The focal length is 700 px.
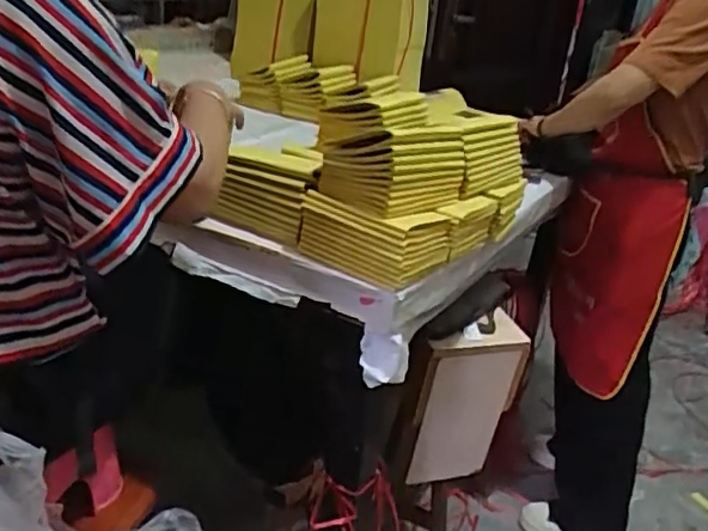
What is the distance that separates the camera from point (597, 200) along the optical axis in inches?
51.62

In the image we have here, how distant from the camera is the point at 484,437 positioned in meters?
1.22

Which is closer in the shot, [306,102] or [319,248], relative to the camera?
[319,248]

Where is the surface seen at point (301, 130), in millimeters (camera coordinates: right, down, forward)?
(-105, -271, 1411)

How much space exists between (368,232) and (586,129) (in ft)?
2.00

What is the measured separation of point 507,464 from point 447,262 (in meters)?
1.07

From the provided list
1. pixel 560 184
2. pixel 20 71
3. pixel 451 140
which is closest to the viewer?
pixel 20 71

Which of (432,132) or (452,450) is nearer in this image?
(432,132)

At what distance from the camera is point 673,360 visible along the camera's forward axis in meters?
2.37

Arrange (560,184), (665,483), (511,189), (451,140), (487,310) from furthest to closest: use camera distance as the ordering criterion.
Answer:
1. (665,483)
2. (560,184)
3. (487,310)
4. (511,189)
5. (451,140)

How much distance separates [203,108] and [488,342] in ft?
1.95

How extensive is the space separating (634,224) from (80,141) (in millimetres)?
1015

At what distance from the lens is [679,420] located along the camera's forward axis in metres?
2.05

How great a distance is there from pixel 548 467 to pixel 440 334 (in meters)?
0.85

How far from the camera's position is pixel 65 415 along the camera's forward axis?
83.4cm

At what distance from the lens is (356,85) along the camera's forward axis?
155.8cm

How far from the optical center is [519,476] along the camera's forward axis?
1809mm

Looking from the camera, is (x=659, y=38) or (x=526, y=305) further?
(x=526, y=305)

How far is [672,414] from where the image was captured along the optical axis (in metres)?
2.06

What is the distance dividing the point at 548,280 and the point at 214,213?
842mm

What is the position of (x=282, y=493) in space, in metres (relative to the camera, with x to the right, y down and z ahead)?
(-0.122, 0.391, 1.203)

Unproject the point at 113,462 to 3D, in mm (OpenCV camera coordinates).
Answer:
(-355, 290, 1033)

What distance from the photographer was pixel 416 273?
0.86 m
